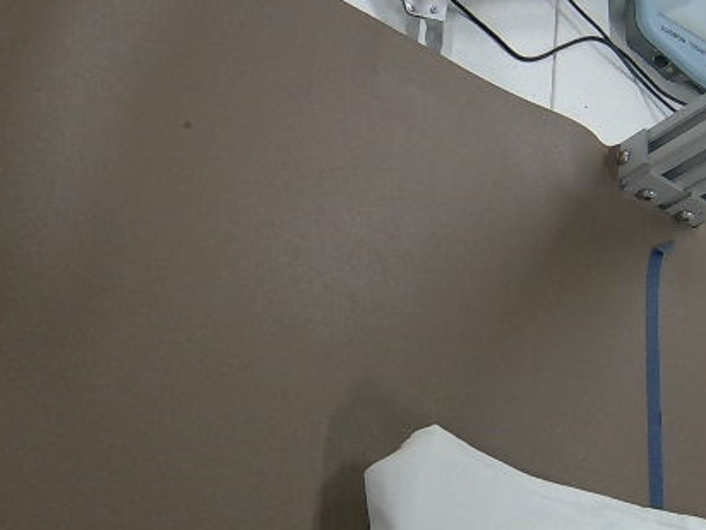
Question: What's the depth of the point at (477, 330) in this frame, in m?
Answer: Depth: 0.384 metres.

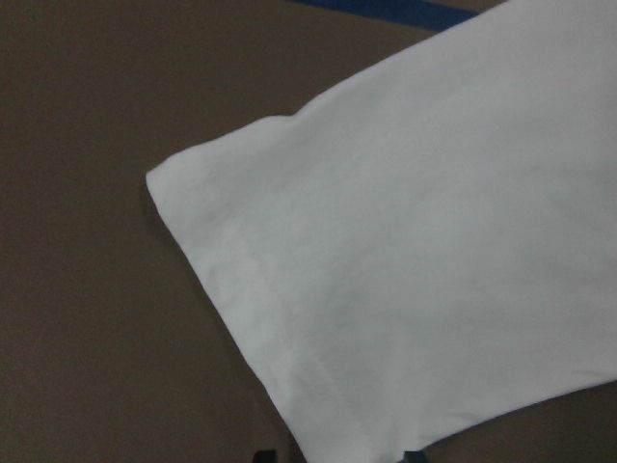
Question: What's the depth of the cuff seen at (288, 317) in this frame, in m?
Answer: Depth: 0.159 metres.

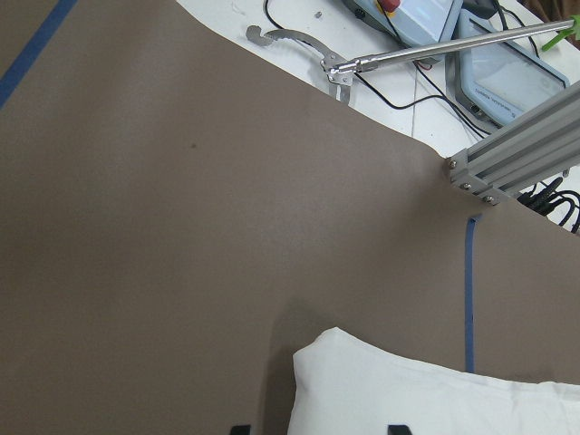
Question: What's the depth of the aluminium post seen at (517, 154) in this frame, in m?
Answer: Depth: 0.382 metres.

